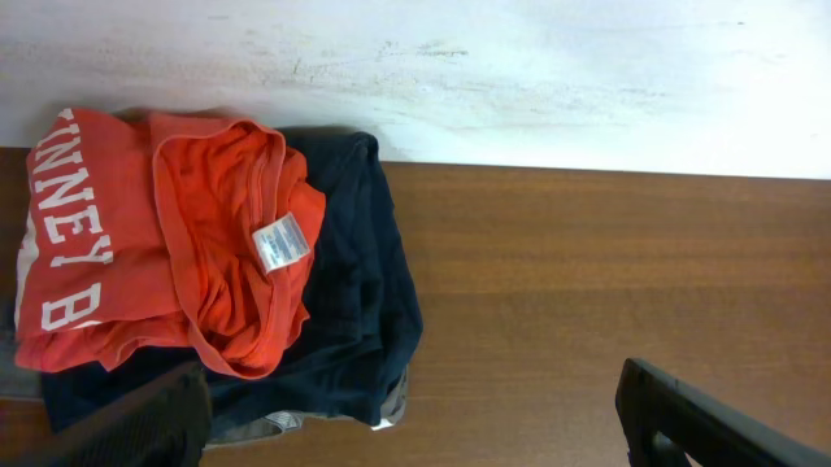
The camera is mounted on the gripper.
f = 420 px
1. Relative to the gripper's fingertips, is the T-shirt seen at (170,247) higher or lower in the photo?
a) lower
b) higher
b
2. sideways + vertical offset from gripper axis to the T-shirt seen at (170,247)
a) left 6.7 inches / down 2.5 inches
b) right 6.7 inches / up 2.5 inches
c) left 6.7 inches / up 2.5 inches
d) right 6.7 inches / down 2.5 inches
a
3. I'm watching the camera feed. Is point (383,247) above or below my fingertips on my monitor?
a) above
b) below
a
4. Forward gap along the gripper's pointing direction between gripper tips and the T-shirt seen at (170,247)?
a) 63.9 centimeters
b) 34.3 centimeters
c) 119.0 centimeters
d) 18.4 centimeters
d
